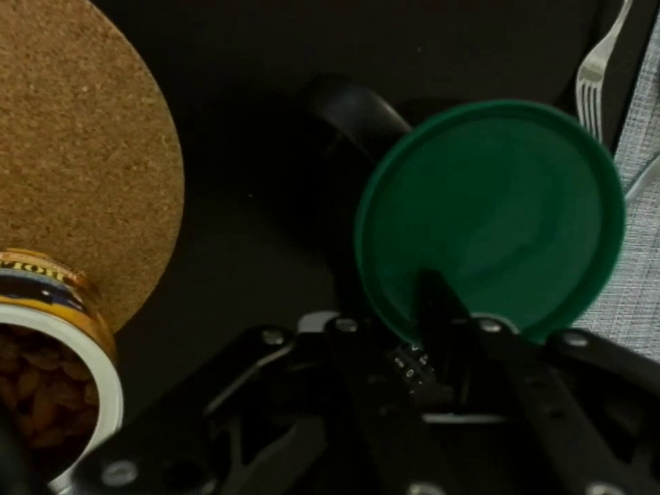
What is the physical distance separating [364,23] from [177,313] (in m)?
0.173

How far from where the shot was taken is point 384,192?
6.41 inches

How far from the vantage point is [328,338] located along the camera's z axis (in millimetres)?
123

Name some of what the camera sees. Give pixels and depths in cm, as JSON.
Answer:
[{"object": "green lid", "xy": [500, 214], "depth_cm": 17.5}]

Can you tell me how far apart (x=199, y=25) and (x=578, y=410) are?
0.670 feet

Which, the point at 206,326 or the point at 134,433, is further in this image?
the point at 206,326

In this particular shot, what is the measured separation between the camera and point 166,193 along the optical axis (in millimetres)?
225

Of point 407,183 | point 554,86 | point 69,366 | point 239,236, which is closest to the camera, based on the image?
point 407,183

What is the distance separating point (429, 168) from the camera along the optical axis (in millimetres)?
162

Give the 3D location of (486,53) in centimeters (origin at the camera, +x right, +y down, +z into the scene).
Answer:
(8.6, -10.8, 28.8)

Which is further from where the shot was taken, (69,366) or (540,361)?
(69,366)

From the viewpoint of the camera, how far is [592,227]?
0.593ft

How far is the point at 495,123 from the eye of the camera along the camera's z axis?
16.2 centimetres

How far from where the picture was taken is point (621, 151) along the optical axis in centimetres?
35.6

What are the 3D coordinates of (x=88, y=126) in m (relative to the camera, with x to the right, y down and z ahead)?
(-0.100, -0.050, 0.203)

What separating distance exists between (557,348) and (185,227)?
0.175 metres

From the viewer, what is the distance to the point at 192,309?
0.256 m
